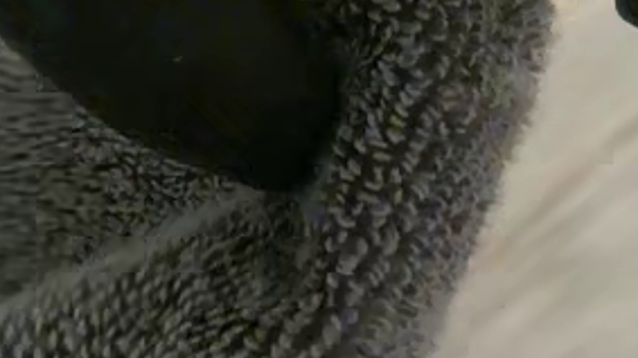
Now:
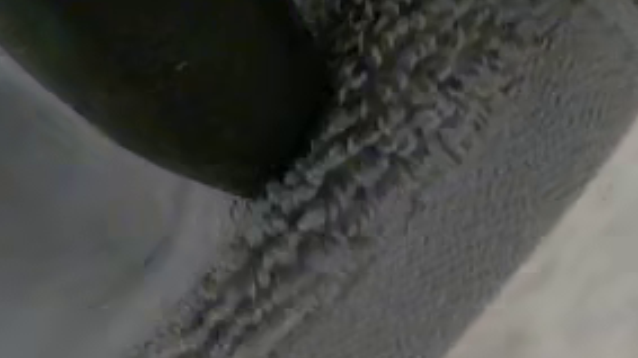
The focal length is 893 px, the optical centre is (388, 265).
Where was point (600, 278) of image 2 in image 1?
out of view
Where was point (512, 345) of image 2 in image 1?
out of view
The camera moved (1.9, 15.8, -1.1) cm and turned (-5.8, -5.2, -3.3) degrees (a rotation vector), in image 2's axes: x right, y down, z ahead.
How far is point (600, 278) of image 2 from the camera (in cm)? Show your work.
Same point in image 1: out of view, so can't triangulate
Estimated depth ~ 58.5 cm
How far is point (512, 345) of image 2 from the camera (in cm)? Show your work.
Same point in image 1: out of view, so can't triangulate
Estimated depth ~ 58.2 cm
